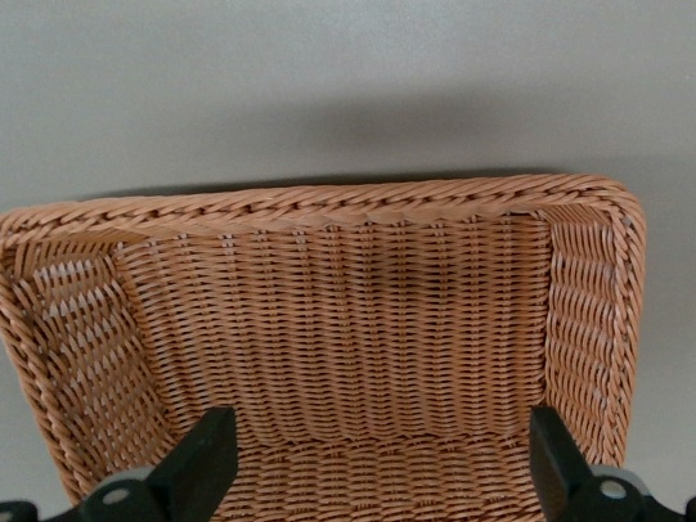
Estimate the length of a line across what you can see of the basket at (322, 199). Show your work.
Real size ~ 34.2 cm
Edge pixels: (8, 352), (636, 352)
Apparent size = 636 - 8 = 628 px
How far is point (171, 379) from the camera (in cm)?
34.3
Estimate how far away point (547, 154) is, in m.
0.30
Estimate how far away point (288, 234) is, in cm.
30.8
